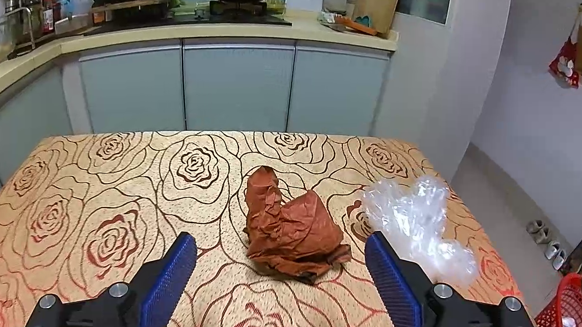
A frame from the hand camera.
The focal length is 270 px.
**Tell which is farther away: the rose-patterned table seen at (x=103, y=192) or the crumpled brown paper.**
the rose-patterned table

**In this image, is the crumpled brown paper narrower than 5.5 inches? Reply YES or NO.**
YES

